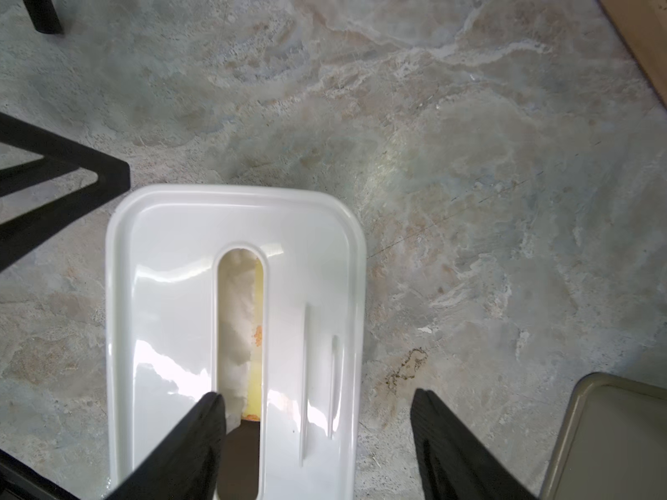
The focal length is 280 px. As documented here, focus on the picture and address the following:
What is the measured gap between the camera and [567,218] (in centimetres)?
23.9

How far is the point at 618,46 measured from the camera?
0.23 metres

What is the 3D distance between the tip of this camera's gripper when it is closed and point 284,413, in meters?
0.06

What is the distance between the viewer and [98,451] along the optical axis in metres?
0.23

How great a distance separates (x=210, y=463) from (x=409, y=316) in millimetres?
179

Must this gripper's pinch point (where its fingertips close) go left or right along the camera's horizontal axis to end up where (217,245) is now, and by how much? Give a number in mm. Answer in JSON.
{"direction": "left", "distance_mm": 50}

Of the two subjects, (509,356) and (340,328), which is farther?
(509,356)

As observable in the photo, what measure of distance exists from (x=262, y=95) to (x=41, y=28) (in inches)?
6.25

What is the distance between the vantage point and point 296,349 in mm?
141

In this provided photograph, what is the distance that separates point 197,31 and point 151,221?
153mm

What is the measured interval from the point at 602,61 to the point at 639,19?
0.03 meters

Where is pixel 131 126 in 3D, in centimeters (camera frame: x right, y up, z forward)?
(-15.1, 8.6, 19.8)

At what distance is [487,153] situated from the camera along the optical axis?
0.23 metres

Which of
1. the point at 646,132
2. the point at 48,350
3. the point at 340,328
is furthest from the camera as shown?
the point at 646,132

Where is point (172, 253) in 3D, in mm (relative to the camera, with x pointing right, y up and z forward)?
(-77, -2, 129)

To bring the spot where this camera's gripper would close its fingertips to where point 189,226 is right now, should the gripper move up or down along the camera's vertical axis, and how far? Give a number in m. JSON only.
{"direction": "up", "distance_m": 0.060}

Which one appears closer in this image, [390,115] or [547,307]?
[390,115]

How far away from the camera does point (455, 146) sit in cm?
22.3

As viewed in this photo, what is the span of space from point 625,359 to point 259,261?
320 millimetres

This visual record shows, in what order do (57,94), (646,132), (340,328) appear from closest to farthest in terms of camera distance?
(340,328) → (57,94) → (646,132)

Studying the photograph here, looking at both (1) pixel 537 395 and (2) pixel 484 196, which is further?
(1) pixel 537 395

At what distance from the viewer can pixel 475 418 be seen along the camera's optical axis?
0.826ft

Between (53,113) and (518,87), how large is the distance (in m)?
0.35

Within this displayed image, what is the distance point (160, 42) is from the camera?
19.4 cm

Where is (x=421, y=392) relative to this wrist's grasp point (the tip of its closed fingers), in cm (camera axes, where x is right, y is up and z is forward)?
(3.6, 0.4, 0.4)

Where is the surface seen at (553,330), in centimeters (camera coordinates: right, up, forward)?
(18.3, -6.3, 24.9)

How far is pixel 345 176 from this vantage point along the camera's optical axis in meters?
0.22
